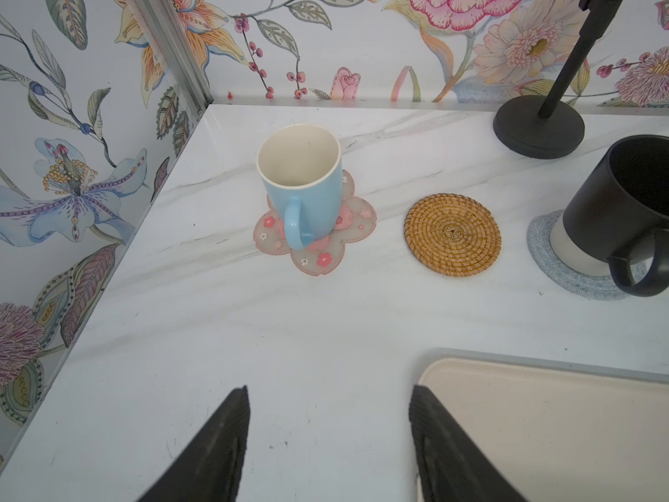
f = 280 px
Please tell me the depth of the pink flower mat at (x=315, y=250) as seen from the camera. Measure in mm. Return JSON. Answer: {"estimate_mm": 339}
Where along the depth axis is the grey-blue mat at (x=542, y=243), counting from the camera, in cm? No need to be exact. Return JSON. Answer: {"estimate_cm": 32}
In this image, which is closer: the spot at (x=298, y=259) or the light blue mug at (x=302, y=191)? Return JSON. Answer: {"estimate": "light blue mug at (x=302, y=191)"}
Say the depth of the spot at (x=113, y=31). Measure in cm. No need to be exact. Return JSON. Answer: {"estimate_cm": 37}
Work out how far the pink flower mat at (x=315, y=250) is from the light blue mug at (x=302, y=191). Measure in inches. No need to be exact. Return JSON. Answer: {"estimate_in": 4}
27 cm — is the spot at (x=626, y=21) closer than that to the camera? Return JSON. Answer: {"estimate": false}
